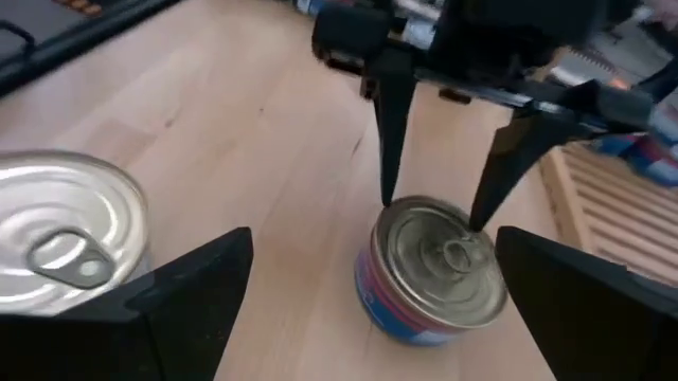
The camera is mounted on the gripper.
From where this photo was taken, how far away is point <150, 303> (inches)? 2.4 inches
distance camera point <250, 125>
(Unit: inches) 11.1 inches
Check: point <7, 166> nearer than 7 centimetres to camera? no
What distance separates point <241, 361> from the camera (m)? 0.167 metres
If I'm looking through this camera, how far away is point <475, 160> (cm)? 36.0 centimetres
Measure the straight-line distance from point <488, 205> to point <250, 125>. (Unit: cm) 19.1 centimetres
